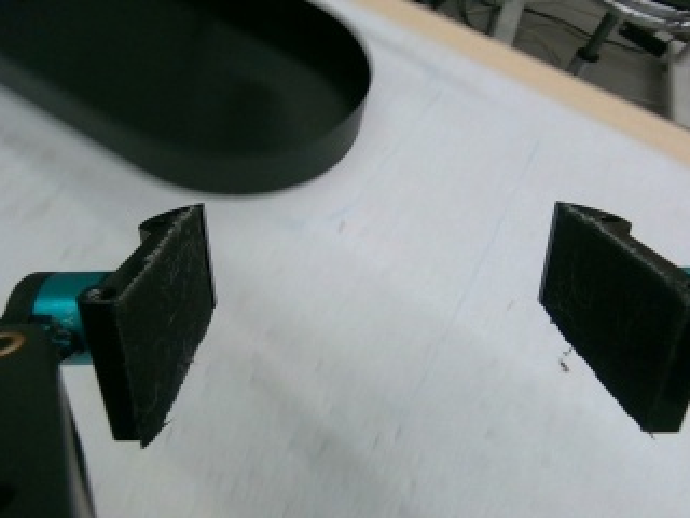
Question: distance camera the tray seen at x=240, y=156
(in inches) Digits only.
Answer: 8.5

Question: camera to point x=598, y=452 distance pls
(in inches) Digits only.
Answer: 7.6

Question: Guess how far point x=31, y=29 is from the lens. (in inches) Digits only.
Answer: 11.0

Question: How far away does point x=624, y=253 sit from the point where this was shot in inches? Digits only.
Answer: 3.4

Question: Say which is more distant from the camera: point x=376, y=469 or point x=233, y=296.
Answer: point x=233, y=296

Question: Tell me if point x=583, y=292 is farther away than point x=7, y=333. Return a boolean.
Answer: true

